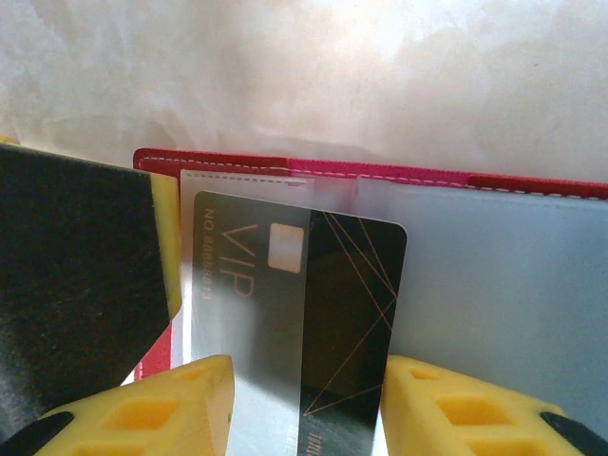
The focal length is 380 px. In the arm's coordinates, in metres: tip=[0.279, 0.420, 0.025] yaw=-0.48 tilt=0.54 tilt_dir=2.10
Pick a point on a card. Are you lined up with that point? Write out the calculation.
Card: pixel (294, 292)
Spot straight below the gripper: (310, 368)
Error right in the picture ≈ -0.004 m
Error up in the picture ≈ 0.019 m
Picture right, in the arm's axes = (cos(yaw), sin(yaw)) = (cos(-0.48), sin(-0.48)) = (0.887, -0.462)
Picture up, in the arm's axes = (-sin(yaw), cos(yaw)) = (0.462, 0.887)
Move = error right × picture right + error up × picture up = -0.004 × (0.887, -0.462) + 0.019 × (0.462, 0.887) = (0.005, 0.019) m
New position = tip + move = (0.279, 0.420) + (0.005, 0.019) = (0.284, 0.439) m
Distance to move = √(0.005² + 0.019²) = 0.01965 m
Lined up (within 0.02 m)? 0.01965 < 0.02, so yes
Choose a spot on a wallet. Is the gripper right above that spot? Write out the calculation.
Wallet: pixel (503, 294)
Spot straight below the gripper: (310, 368)
Error right in the picture ≈ 0.042 m
Error up in the picture ≈ 0.023 m
Picture right, in the arm's axes = (cos(yaw), sin(yaw)) = (cos(-0.48), sin(-0.48)) = (0.887, -0.462)
Picture up, in the arm's axes = (-sin(yaw), cos(yaw)) = (0.462, 0.887)
Move = error right × picture right + error up × picture up = 0.042 × (0.887, -0.462) + 0.023 × (0.462, 0.887) = (0.048, 0.001) m
New position = tip + move = (0.279, 0.420) + (0.048, 0.001) = (0.327, 0.421) m
Distance to move = √(0.048² + 0.001²) = 0.048 m
Lined up (within 0.02 m)? 0.048 ≥ 0.02, so no
